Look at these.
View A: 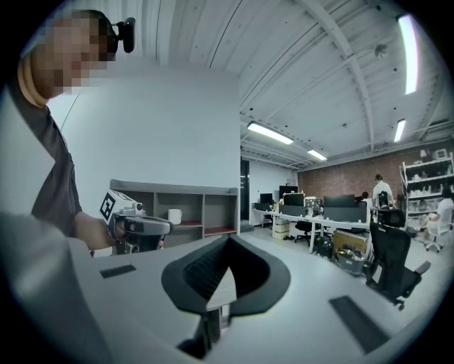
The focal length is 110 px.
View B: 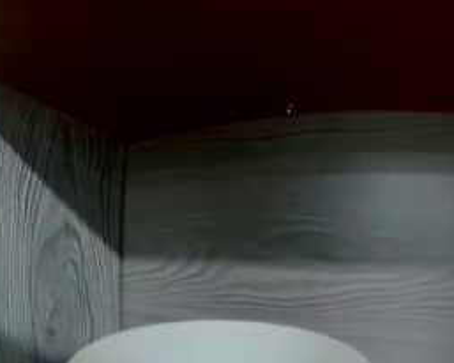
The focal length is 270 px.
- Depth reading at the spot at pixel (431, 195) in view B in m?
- About 0.38 meters from the camera.
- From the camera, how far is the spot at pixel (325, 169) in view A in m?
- Maybe 3.61 meters.
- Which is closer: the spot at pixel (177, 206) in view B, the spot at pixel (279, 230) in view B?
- The spot at pixel (279, 230) in view B, it seems.
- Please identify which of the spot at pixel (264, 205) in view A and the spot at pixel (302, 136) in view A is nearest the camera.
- That would be the spot at pixel (302, 136) in view A.
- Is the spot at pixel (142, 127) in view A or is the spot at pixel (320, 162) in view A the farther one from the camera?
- That would be the spot at pixel (320, 162) in view A.
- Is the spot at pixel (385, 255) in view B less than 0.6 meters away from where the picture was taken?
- Yep
